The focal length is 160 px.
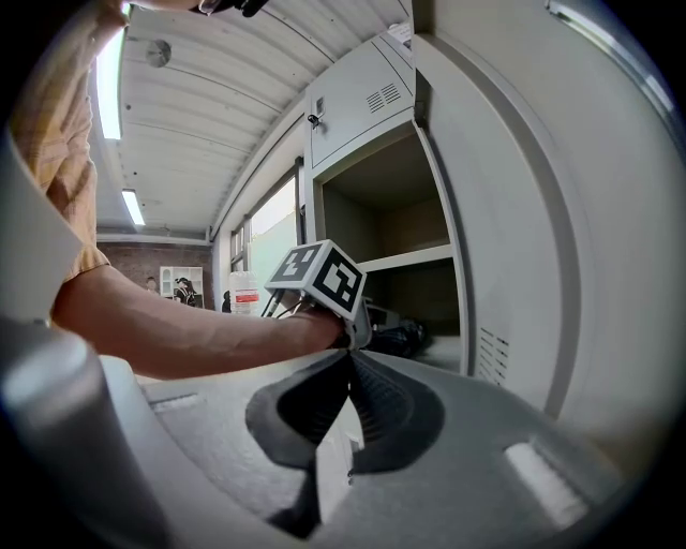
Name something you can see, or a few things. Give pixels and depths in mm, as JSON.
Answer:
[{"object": "umbrella", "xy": [403, 339], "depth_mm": 296}]

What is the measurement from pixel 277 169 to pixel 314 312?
2266 millimetres

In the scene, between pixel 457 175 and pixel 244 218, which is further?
pixel 244 218

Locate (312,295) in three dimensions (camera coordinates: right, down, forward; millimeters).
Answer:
(-28, 21, 135)

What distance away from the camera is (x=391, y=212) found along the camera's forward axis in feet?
2.15

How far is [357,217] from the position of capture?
50.4 cm

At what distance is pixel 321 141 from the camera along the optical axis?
0.34 meters

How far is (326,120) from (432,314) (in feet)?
2.31

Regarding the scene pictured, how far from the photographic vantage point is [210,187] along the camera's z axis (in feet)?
7.01

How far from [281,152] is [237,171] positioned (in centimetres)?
109.1

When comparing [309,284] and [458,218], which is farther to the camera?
[458,218]

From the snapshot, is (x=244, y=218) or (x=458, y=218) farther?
(x=244, y=218)

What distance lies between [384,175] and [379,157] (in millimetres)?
79

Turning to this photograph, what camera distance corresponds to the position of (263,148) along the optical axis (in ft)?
4.90

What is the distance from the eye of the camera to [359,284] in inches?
6.97

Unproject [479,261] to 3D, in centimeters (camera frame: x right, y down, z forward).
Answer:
(14.9, -1.0, 14.9)

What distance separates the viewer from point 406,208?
0.61 m

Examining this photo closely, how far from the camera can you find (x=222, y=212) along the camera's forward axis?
105.78 inches
